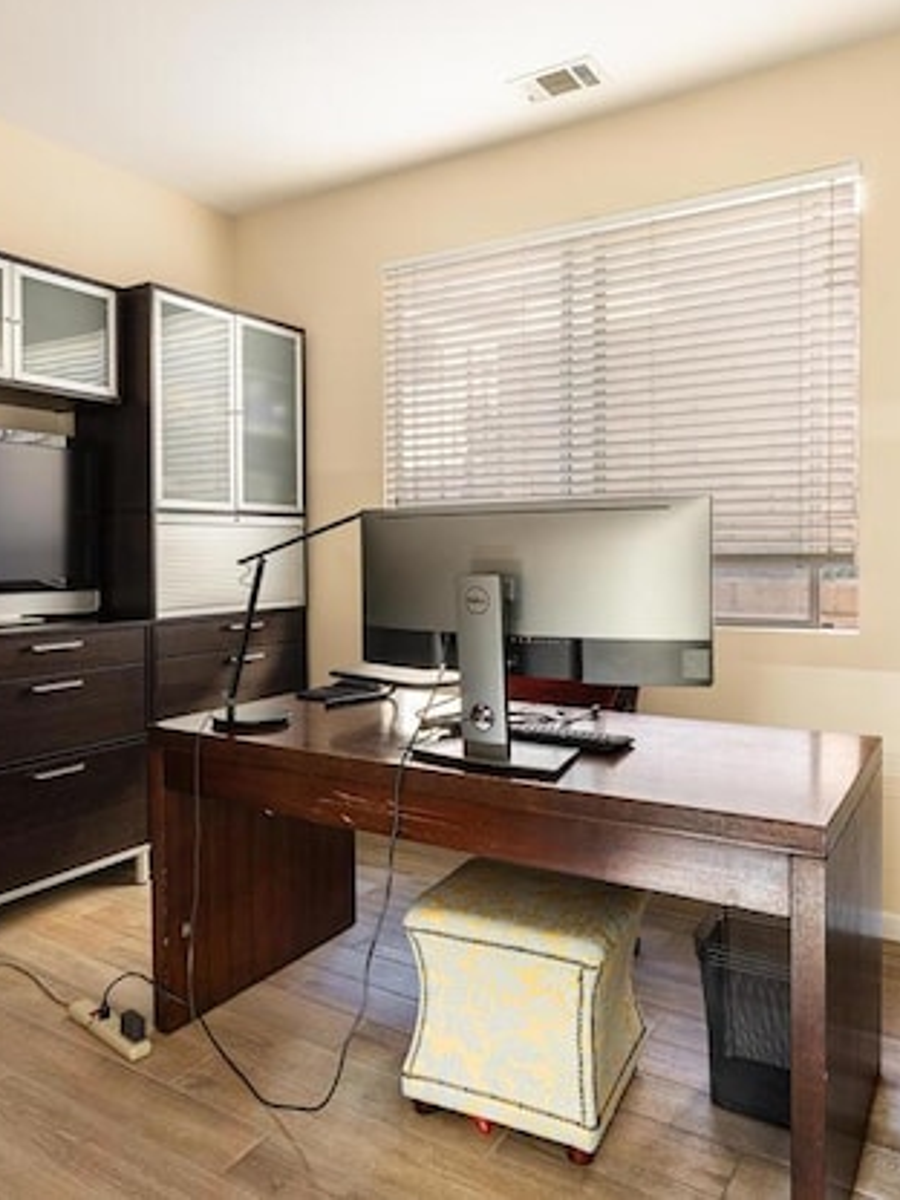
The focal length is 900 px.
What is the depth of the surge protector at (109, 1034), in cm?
210.7
